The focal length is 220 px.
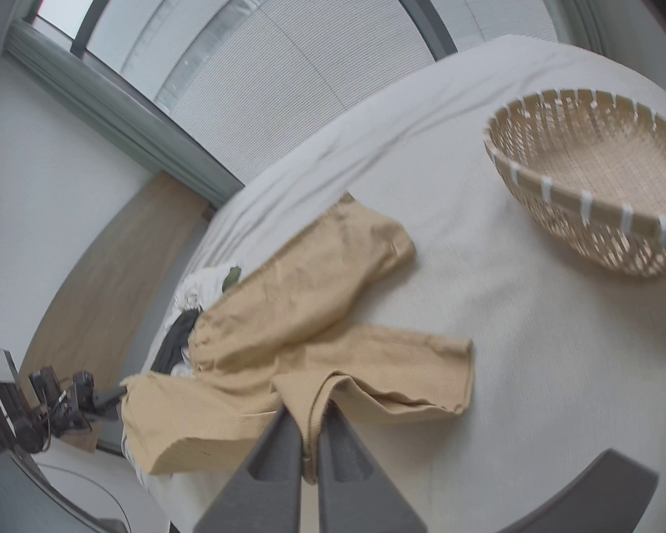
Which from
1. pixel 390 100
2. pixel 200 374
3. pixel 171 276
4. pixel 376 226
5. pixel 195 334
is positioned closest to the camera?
pixel 376 226

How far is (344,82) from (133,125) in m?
1.178

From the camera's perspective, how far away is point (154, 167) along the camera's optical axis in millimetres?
1049

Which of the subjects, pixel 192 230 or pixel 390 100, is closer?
pixel 390 100

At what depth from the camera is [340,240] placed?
0.322 m

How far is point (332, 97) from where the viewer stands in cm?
97.3

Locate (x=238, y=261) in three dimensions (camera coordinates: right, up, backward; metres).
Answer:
(-0.273, 0.018, -0.594)

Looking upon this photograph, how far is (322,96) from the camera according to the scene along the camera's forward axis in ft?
3.190

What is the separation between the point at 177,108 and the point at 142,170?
1.491 feet

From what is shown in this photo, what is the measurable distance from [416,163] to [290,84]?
1.001m

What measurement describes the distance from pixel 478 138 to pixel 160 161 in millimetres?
1540

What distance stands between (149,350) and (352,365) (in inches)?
37.93

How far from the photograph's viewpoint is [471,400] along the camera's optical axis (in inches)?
5.56

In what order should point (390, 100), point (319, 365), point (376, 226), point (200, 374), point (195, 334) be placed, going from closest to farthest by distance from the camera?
point (319, 365) < point (376, 226) < point (200, 374) < point (195, 334) < point (390, 100)

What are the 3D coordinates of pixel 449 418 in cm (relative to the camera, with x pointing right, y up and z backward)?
(9.8, -11.9, -14.3)

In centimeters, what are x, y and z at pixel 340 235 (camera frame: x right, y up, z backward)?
(1.2, 4.7, -32.9)

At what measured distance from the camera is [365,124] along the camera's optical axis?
0.625 metres

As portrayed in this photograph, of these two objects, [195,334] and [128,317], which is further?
[128,317]

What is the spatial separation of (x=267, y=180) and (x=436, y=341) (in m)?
0.966

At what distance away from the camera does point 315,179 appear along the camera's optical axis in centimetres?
57.2

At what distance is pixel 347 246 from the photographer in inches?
12.01

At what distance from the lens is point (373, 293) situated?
26.3 centimetres

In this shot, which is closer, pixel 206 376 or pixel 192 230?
pixel 206 376
